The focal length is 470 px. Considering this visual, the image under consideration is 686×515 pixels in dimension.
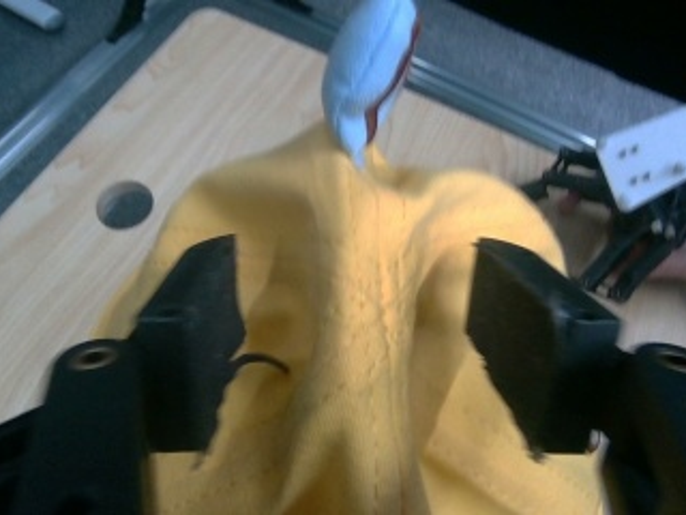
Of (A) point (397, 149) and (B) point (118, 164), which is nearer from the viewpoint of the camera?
(B) point (118, 164)

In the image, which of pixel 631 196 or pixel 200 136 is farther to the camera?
pixel 200 136

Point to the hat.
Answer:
(363, 355)

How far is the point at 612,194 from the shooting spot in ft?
1.03

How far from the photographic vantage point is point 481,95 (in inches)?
51.26

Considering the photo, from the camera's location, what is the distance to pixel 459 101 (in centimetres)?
128.5

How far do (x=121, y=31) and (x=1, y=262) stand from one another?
1107 millimetres

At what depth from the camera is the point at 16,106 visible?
1.11 m

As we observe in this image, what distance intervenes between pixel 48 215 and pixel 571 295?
422 millimetres

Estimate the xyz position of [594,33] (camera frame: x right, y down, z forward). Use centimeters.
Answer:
(59.9, -53.6, 114.5)

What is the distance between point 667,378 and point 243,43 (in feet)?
1.65

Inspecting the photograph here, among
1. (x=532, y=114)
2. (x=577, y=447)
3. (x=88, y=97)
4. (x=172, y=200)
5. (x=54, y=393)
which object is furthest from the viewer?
(x=532, y=114)

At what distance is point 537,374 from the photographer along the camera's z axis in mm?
82

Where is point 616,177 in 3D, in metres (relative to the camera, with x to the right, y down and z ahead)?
(0.176, -0.052, 0.310)

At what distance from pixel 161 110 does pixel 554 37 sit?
44.68 inches

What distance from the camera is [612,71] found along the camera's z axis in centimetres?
121.0

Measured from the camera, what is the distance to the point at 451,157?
1.491ft

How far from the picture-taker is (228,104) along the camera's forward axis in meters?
0.45
